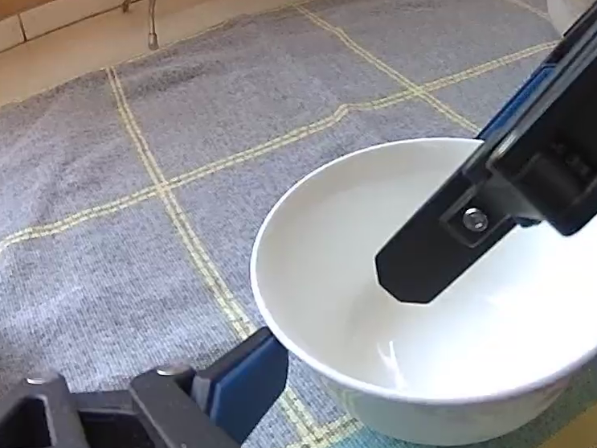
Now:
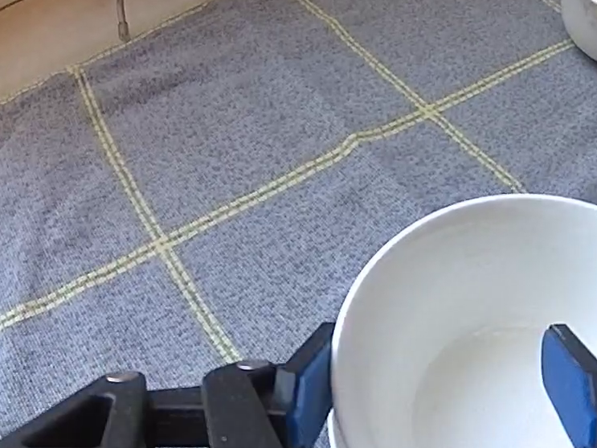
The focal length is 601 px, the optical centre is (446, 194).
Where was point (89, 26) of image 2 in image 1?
[124, 41]
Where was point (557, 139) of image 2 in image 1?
hidden
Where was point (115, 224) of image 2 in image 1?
[124, 174]
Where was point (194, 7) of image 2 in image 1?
[216, 25]
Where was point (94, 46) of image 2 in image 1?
[126, 53]
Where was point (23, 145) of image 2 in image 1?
[55, 121]
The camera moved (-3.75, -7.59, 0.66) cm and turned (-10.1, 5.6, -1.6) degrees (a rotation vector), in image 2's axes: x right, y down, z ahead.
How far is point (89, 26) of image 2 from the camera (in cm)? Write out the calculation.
Same point in image 1: (124, 41)
Lens distortion: too large to triangulate
Depth by eye ≈ 33.4 cm
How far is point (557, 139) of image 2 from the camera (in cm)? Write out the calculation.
Same point in image 1: hidden, so can't triangulate
Depth by eye ≈ 32.2 cm
